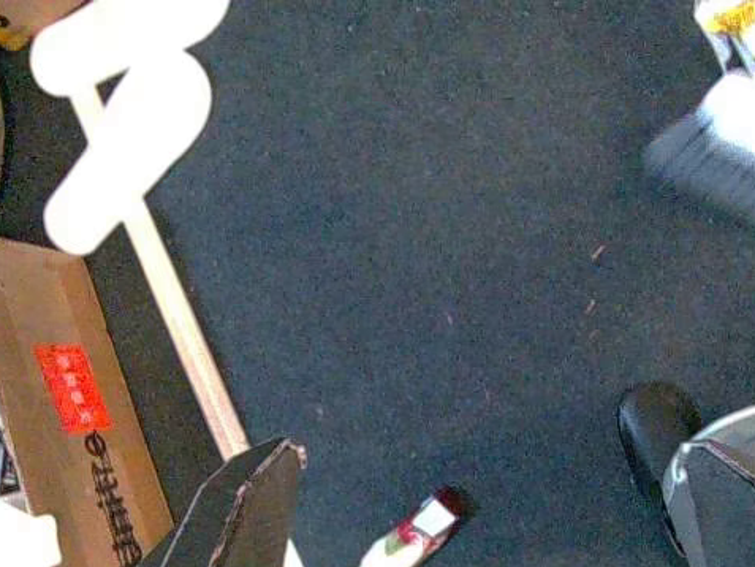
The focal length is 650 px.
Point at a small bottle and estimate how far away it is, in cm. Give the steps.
Pixel: (405, 548)
Edges: (386, 534), (417, 566)
Span in pixels = √((417 − 386)² + (566 − 534)²) = 45 px
Physical span ≈ 4.4 cm
Distance from the camera = focal length × physical span ÷ span in pixels = 650 × 4.4 ÷ 45 = 63.6 cm
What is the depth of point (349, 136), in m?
0.70
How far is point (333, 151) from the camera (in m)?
0.70
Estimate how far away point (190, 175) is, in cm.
73.4
